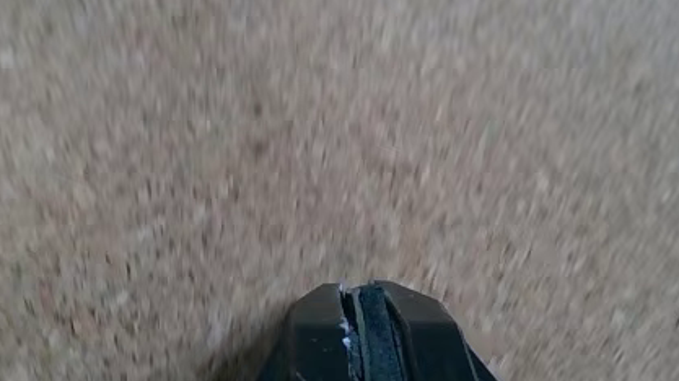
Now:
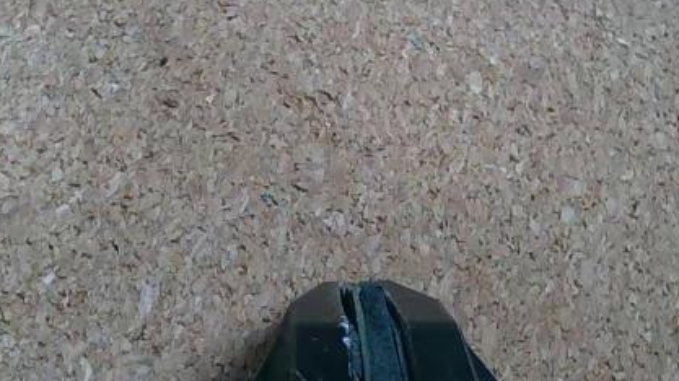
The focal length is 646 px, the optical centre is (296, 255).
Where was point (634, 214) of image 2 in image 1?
[678, 325]
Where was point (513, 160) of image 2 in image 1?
[572, 257]
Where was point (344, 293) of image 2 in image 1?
on the gripper
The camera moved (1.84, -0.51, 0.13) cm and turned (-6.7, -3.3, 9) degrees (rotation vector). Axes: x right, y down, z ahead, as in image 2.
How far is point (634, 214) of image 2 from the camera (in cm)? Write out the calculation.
In image 1: (678, 325)
Lens distortion: small
With the camera's turn undone = (678, 325) rotated by (6.7, 3.3, -9) degrees = (730, 185)
Disparity in x = 730 - 634 = 96 px
Pixels from centre = 730 - 296 = 434 px
Depth = (focal length × move right - pixels from centre × move ahead) / disparity = (646 × 1.84 - 434 × 0.13) / 96 = (1188.64 - 56.42) / 96 = 1132.22 / 96 = 11.8 cm
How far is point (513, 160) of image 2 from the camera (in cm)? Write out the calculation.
In image 1: (572, 257)
Lens distortion: small
With the camera's turn undone = (572, 257) rotated by (6.7, 3.3, -9) degrees = (611, 132)
Disparity in x = 611 - 513 = 98 px
Pixels from centre = 611 - 296 = 315 px
Depth = (focal length × move right - pixels from centre × move ahead) / disparity = (646 × 1.84 - 315 × 0.13) / 98 = (1188.64 - 40.95) / 98 = 1147.69 / 98 = 11.7 cm
